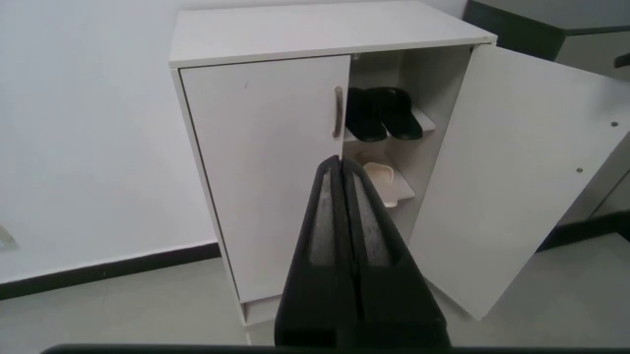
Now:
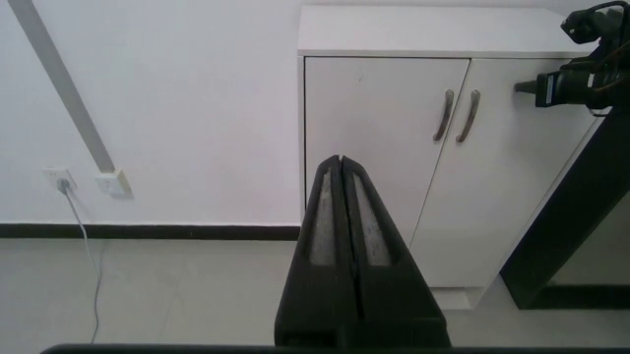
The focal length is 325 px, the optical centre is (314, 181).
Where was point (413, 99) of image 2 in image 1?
[304, 100]
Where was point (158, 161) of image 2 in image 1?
[45, 200]
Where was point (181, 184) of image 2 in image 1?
[80, 221]
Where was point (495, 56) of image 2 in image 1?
[374, 50]
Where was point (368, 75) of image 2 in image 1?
[252, 80]
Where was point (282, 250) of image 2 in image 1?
[209, 269]
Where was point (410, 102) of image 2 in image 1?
[302, 103]
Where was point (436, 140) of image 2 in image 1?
[335, 136]
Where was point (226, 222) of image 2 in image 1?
[145, 252]
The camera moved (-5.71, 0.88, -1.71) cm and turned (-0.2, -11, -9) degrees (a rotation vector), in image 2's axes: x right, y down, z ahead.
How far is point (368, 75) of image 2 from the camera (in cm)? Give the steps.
Same point in image 1: (252, 80)
Lens distortion: small
Without the rotation = (252, 80) rotated by (0.2, 11, 9) degrees = (331, 77)
Disparity in x = 331 - 368 = -37 px
Pixels from centre = 331 - 314 = 17 px
Depth = (focal length * move right - pixels from centre * move ahead) / disparity = (325 * (-5.71) - 17 * (-1.71)) / (-37) = (-1855.75 - (-29.07)) / (-37) = -1826.68 / (-37) = 49.4 cm
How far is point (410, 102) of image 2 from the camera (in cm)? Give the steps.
Same point in image 1: (302, 103)
Lens distortion: small
Without the rotation = (302, 103) rotated by (0.2, 11, 9) degrees = (377, 105)
Disparity in x = 377 - 410 = -33 px
Pixels from centre = 377 - 314 = 63 px
Depth = (focal length * move right - pixels from centre * move ahead) / disparity = (325 * (-5.71) - 63 * (-1.71)) / (-33) = (-1855.75 - (-107.73)) / (-33) = -1748.02 / (-33) = 53.0 cm
